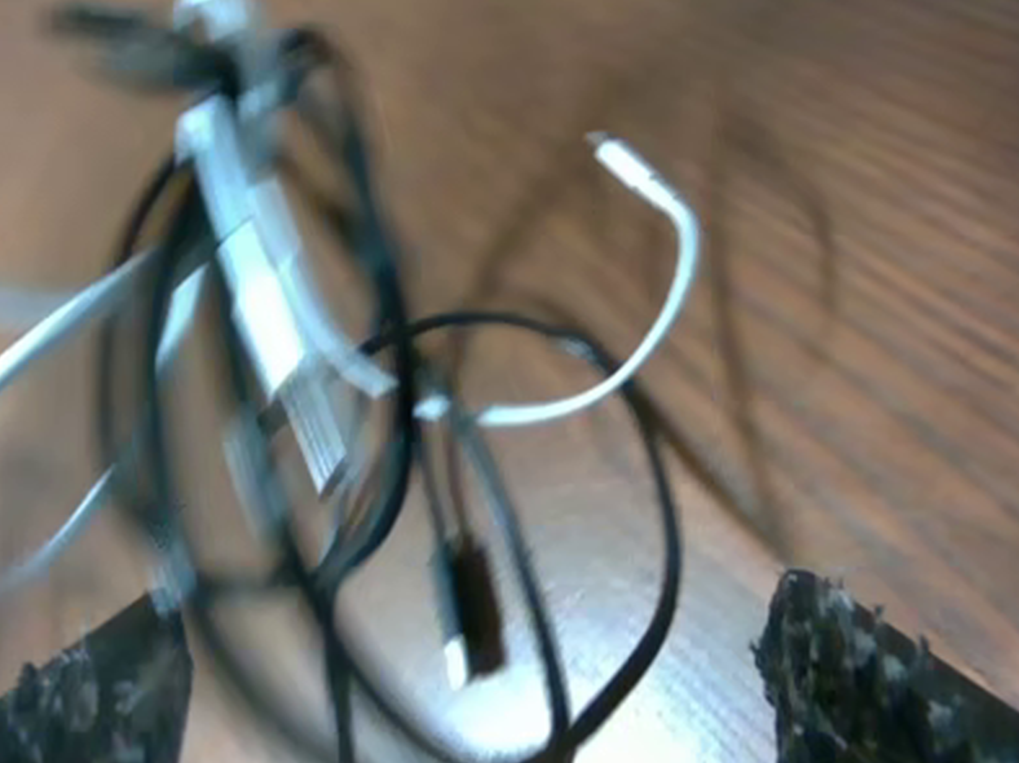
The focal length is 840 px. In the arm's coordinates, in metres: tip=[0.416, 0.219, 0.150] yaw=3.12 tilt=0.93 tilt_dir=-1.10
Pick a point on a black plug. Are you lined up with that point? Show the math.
Black plug: at (471, 614)
Going straight down, the gripper lands at: (779, 675)
Error right in the picture ~ -0.093 m
Error up in the picture ~ 0.019 m
Picture right, in the arm's axes = (cos(yaw), sin(yaw)) = (cos(3.12), sin(3.12)) = (-1.000, 0.022)
Picture up, in the arm's axes = (-sin(yaw), cos(yaw)) = (-0.022, -1.000)
Move = error right * picture right + error up * picture up = -0.093 * (-1.000, 0.022) + 0.019 * (-0.022, -1.000) = (0.093, -0.021) m
Target = tip + move = (0.416, 0.219) + (0.093, -0.021) = (0.509, 0.198) m
Distance to move = sqrt(0.093**2 + (-0.021)**2) = 0.095 m
Lined up (within 0.02 m)? 0.095 >= 0.02, so no
